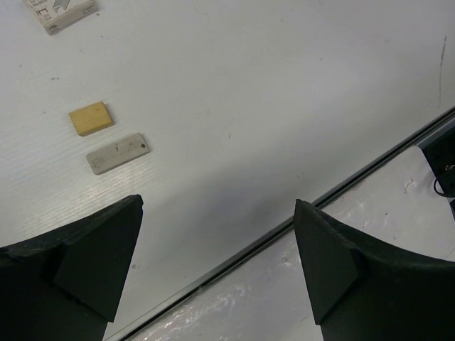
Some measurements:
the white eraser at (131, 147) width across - 22 millimeters.
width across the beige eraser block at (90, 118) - 32 millimeters.
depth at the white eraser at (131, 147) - 264 millimeters.
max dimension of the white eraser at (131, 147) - 53 millimeters.
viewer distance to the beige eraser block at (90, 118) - 256 millimeters.
